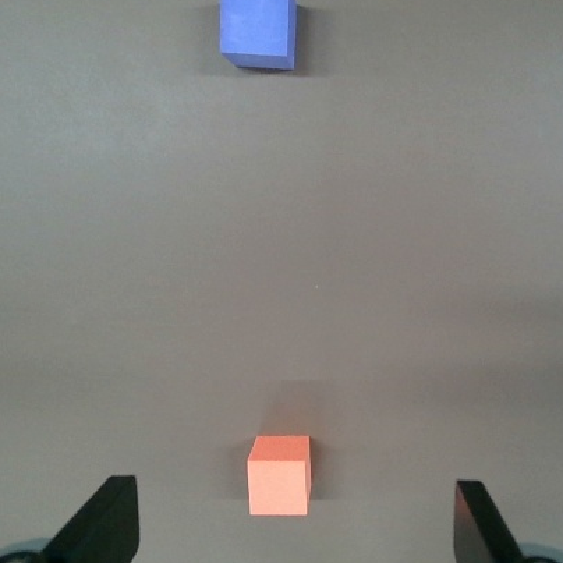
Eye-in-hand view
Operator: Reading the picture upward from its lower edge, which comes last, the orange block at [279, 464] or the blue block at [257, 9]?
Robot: The blue block
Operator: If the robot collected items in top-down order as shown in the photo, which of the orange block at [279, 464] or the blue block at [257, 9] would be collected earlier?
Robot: The blue block
